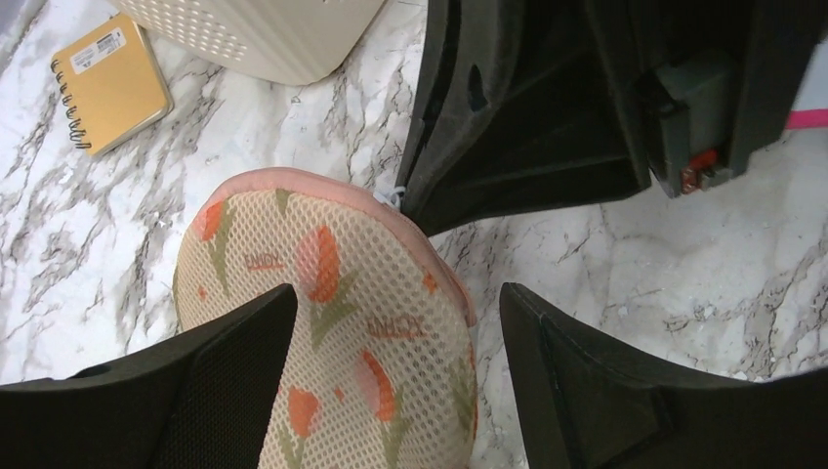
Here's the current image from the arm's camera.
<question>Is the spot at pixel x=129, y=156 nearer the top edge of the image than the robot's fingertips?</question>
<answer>Yes.</answer>
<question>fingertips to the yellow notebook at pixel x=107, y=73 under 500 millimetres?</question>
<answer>Yes.</answer>
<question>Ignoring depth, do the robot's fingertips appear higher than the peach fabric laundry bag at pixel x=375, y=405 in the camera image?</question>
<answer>Yes.</answer>
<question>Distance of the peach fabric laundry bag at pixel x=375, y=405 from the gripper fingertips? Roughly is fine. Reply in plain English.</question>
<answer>The distance from the fingertips to the peach fabric laundry bag at pixel x=375, y=405 is 40 millimetres.</answer>
